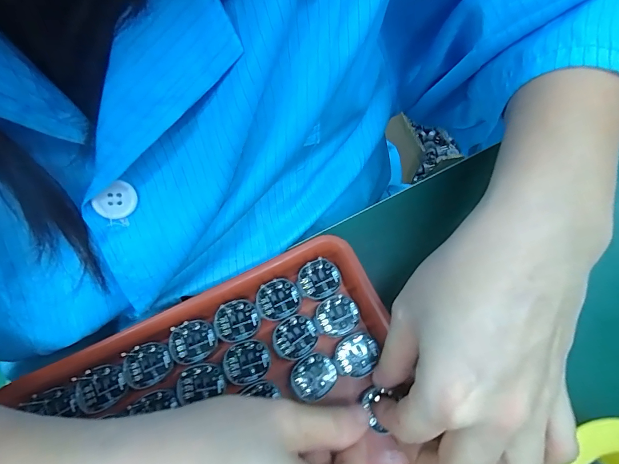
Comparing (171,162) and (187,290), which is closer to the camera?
(171,162)

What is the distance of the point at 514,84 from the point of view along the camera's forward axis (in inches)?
7.40

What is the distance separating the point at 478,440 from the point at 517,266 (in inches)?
2.78

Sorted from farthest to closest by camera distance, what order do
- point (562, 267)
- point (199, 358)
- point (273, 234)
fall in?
point (273, 234)
point (199, 358)
point (562, 267)

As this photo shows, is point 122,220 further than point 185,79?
Yes

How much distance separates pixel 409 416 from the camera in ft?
0.503

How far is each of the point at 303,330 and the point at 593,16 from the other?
0.221 metres

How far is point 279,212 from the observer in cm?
25.1

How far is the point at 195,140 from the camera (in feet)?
0.576

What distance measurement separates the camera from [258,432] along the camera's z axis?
0.452ft

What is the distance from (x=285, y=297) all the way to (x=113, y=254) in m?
0.103

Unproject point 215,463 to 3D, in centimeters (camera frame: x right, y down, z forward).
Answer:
(-3.3, 8.2, 12.5)

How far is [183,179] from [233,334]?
103 millimetres

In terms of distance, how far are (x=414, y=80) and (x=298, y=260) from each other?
0.583ft

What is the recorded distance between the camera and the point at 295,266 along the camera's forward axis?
23.4cm

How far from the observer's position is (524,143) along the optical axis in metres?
0.154

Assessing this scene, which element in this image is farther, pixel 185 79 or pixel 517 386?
pixel 185 79

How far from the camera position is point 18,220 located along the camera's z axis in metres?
0.170

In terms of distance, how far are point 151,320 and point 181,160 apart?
0.354 feet

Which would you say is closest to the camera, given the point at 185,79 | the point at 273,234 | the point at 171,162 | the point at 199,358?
the point at 185,79

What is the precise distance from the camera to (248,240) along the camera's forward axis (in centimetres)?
24.2

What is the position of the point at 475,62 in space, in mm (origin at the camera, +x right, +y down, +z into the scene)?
(102, -104, 216)

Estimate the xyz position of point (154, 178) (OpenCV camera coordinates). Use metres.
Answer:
(-0.080, -0.027, 0.181)
